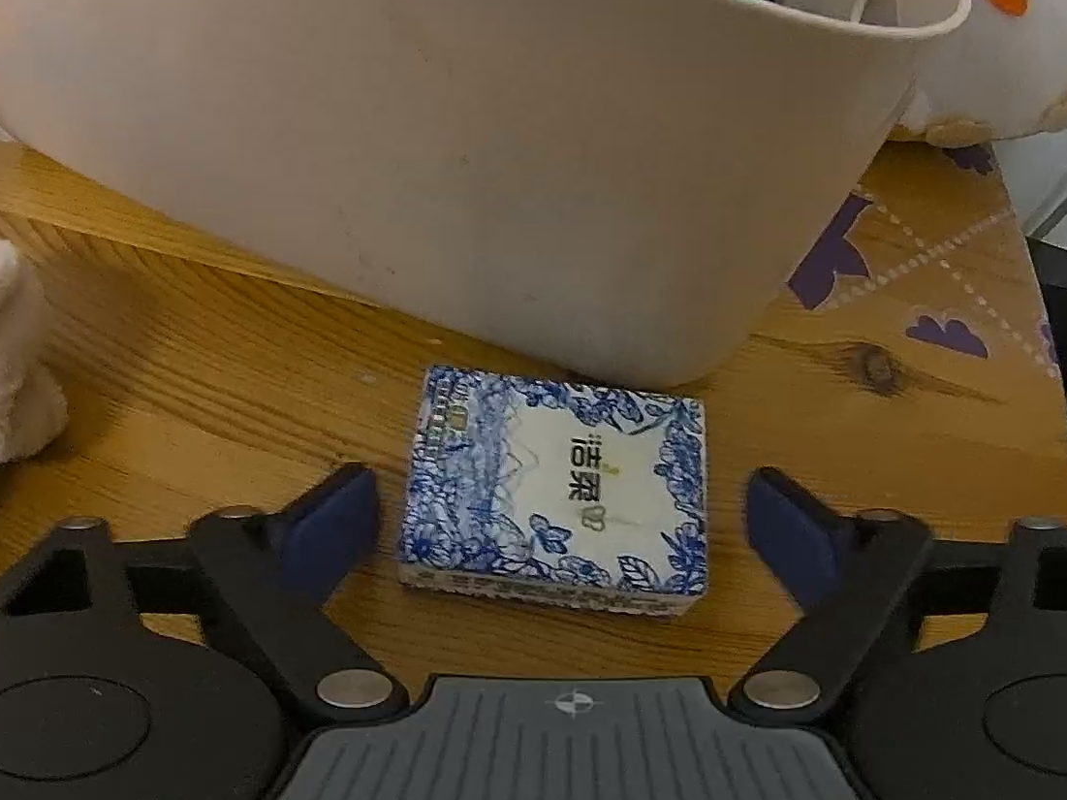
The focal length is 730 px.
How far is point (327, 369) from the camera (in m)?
0.177
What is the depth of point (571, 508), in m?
0.144
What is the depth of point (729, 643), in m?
0.152
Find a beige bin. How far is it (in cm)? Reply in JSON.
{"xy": [558, 153], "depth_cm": 11.3}
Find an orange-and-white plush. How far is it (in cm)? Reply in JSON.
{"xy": [1043, 48], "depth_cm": 20.9}
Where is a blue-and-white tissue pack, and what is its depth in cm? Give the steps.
Position in the image: (569, 495)
Endpoints: (409, 473), (705, 512)
Size in pixels = √((705 - 409)² + (512 - 473)²) = 299 px
Real size ≈ 6.2 cm
Distance = focal length · real size / size in pixels = 730 · 6.2 / 299 = 15.1 cm
